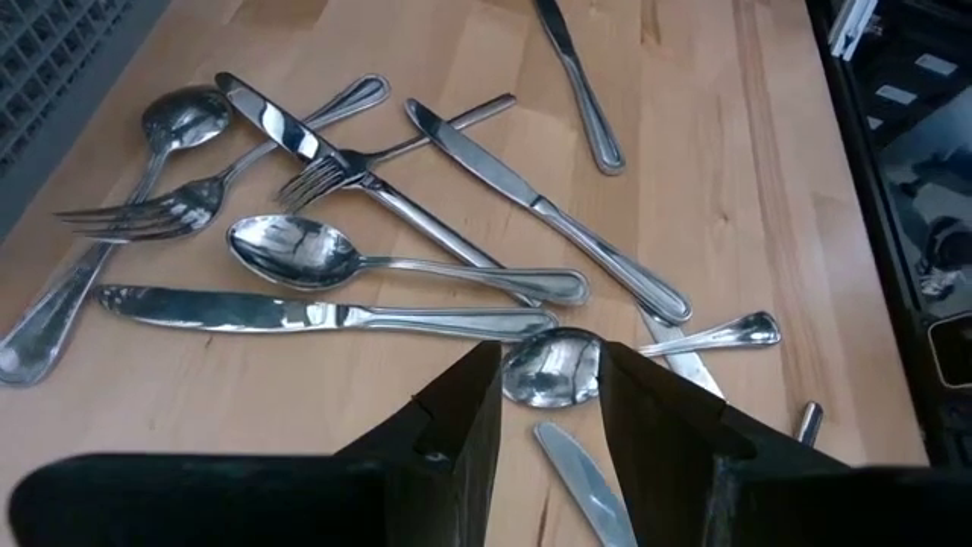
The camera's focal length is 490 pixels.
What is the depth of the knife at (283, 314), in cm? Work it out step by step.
Actual size: about 20.2 cm
Opposite edges: (101, 304), (541, 329)
Size in the image = sqrt((541 - 101)^2 + (329 - 304)^2) = 441 px
Depth = focal length * actual size / size in the image = 490 * 20.2 / 441 = 22.4 cm
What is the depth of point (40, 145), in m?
0.226
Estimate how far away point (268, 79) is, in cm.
29.5
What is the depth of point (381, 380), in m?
0.230
